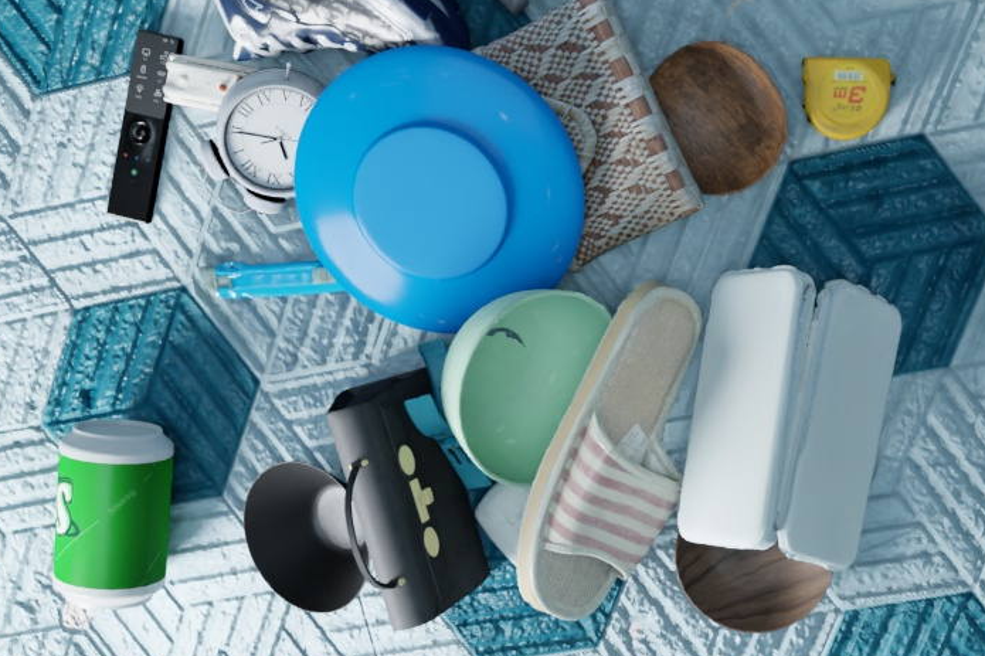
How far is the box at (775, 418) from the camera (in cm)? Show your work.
Edges: (798, 270), (744, 551)
True size across the view ~ 21.2 cm
Size in pixels = sqrt((798 - 744)**2 + (551 - 270)**2) = 286 px
Focal length ~ 1300 px
Depth = focal length * true size / size in pixels = 1300 * 21.2 / 286 = 96.4 cm
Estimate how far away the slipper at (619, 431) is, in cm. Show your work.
Edges: (689, 295), (543, 613)
True size across the view ~ 25.9 cm
Size in pixels = sqrt((689 - 543)**2 + (613 - 295)**2) = 350 px
Depth = focal length * true size / size in pixels = 1300 * 25.9 / 350 = 96.2 cm
